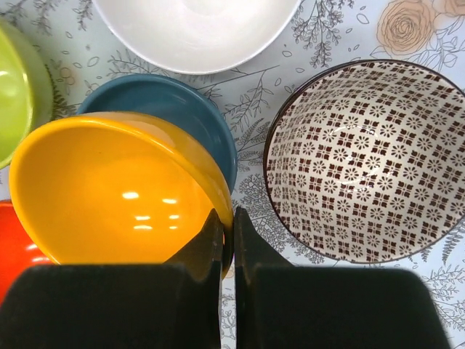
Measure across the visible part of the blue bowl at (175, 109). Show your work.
Actual span ≈ 9.5 cm
Edge pixels: (102, 84), (236, 152)
Apparent span = √((236 - 102)² + (152 - 84)²) = 150 px
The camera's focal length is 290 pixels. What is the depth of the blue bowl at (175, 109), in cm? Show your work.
Distance = focal length · actual span / apparent span = 290 · 9.5 / 150 = 18.4 cm
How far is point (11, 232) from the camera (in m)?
0.230
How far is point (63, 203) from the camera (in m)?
0.157
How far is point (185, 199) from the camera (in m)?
0.168
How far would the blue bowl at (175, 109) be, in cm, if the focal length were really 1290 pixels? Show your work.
Distance = focal length · actual span / apparent span = 1290 · 9.5 / 150 = 81.7 cm
